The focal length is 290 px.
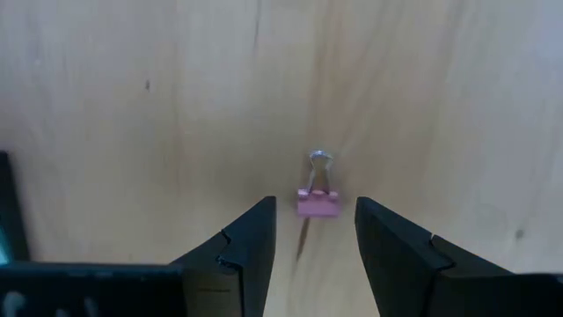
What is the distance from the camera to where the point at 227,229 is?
0.076 m

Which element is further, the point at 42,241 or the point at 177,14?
the point at 42,241

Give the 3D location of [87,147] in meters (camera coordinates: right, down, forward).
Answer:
(-0.075, -0.005, 0.108)

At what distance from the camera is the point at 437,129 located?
0.106 meters

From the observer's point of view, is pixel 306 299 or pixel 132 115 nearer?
pixel 132 115

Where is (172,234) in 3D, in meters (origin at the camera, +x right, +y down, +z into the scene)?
(-0.046, 0.030, 0.117)

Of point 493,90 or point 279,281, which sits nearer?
point 493,90

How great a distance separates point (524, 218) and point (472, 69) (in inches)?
2.61

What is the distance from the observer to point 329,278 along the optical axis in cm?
12.3

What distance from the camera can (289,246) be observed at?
11.9cm

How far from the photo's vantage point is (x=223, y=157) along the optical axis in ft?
0.356

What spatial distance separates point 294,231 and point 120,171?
0.072m

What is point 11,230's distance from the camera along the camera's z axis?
11.2cm

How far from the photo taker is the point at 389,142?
0.107 metres

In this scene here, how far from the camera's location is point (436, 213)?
0.115m

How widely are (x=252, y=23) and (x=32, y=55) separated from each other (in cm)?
7.8

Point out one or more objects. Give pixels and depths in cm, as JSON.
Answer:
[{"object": "small pink binder clip", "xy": [318, 202], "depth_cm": 11.3}]
